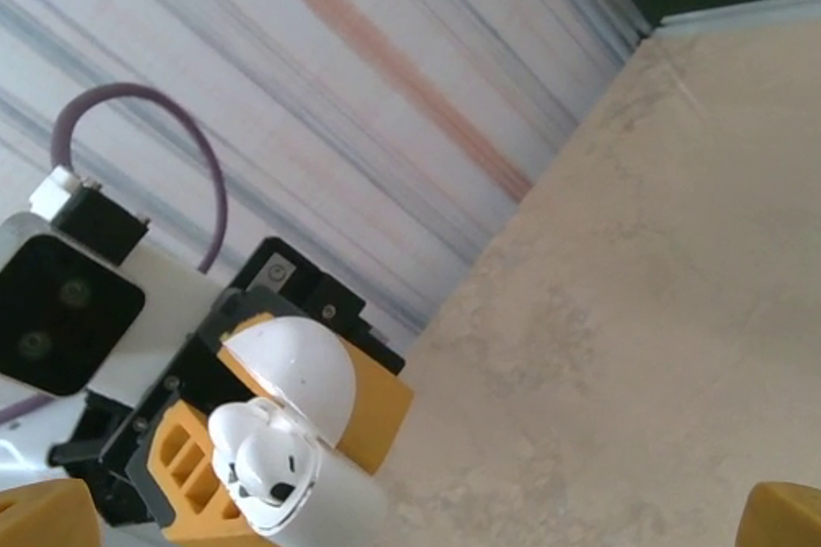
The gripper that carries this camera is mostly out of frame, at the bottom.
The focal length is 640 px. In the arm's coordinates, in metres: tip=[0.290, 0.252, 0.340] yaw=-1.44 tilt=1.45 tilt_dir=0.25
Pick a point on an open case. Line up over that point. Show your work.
Open case: at (303, 487)
Spot straight below the gripper: below the image
Offset right in the image ≈ -0.043 m
Offset up in the image ≈ 0.032 m
Image right, in the arm's axes = (cos(yaw), sin(yaw)) = (cos(-1.44), sin(-1.44)) = (0.130, -0.991)
Image up, in the arm's axes = (-sin(yaw), cos(yaw)) = (0.991, 0.130)
Move = offset right × image right + offset up × image up = -0.043 × (0.130, -0.991) + 0.032 × (0.991, 0.130) = (0.026, 0.047) m
Target = tip + move = (0.290, 0.252) + (0.026, 0.047) = (0.316, 0.299) m
Distance to move = √(0.026² + 0.047²) = 0.054 m
Lined up before the move (within 0.02 m)? 0.054 ≥ 0.02, so no
